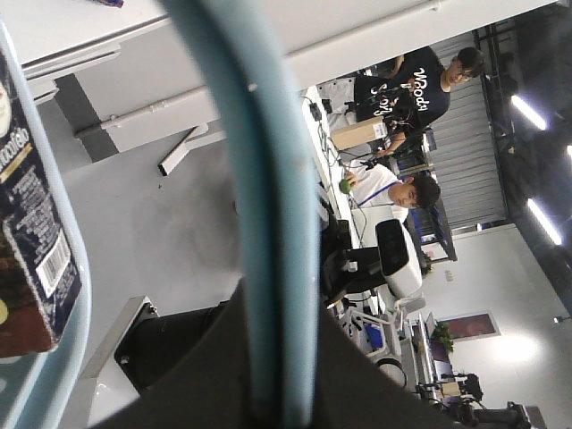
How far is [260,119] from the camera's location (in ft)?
0.202

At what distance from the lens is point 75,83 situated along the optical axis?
4.703 feet

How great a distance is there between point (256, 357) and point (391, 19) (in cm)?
130.9

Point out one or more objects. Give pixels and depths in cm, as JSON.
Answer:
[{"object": "handle", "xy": [269, 206], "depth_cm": 6.5}]

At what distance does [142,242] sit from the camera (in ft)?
5.698

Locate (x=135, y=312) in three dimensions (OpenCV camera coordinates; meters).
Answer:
(-0.142, 0.115, 0.447)

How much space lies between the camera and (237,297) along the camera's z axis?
3.79 inches

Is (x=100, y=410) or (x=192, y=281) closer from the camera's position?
(x=100, y=410)

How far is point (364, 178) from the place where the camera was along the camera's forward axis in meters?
2.467

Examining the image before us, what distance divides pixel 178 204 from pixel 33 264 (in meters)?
1.914

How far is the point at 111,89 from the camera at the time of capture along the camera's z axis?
1454 mm

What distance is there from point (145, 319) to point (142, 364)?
46 mm

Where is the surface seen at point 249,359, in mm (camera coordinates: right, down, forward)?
(-4, 27, 73)

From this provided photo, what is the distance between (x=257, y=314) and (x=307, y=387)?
13 mm

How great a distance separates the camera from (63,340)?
228 mm

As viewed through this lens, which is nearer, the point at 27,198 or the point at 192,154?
the point at 27,198

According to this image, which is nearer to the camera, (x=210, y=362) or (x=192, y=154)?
(x=210, y=362)

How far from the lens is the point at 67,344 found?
23.0cm
